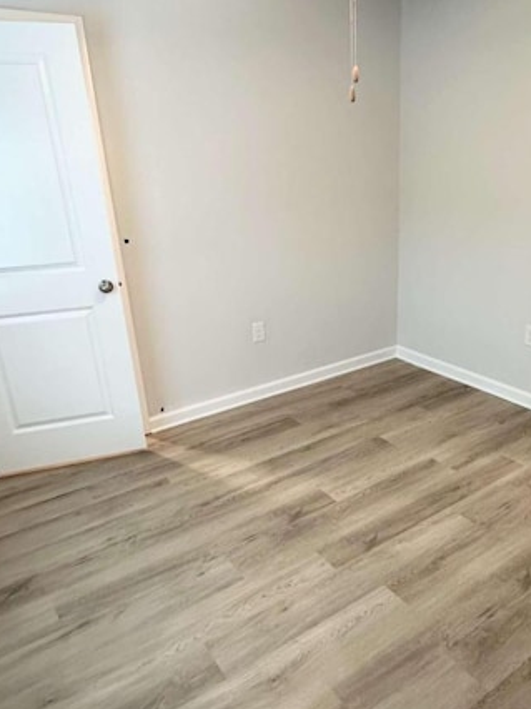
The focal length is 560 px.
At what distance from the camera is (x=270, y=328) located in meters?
3.65

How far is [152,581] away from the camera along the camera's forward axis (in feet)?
7.25

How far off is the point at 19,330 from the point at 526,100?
9.47 ft

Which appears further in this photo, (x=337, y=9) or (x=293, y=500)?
(x=337, y=9)

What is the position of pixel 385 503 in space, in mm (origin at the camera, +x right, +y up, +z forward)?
(565, -691, 2507)

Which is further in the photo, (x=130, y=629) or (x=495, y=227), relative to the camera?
(x=495, y=227)

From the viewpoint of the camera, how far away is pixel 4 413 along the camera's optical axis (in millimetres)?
2988

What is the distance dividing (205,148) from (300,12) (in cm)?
97

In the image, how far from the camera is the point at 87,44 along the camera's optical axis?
279 cm

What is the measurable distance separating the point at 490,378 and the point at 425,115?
1748mm

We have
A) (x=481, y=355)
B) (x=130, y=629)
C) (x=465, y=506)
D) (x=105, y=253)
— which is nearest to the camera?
(x=130, y=629)

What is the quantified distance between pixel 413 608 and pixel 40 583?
1.43 meters

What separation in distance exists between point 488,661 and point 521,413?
186cm

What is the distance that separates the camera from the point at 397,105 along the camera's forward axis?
3703mm

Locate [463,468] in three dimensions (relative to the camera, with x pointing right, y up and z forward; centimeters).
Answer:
(101, -58, 271)

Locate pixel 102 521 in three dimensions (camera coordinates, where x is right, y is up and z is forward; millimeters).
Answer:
(-706, -761, 2617)

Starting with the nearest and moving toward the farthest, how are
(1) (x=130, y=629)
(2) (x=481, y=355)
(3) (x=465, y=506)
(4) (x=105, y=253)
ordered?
(1) (x=130, y=629)
(3) (x=465, y=506)
(4) (x=105, y=253)
(2) (x=481, y=355)

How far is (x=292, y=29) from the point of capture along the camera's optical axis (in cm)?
325

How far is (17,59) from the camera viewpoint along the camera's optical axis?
8.55 ft

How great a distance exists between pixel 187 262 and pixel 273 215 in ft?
2.02

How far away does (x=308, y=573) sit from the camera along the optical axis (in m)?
2.14

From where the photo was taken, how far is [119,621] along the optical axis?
2.04 metres
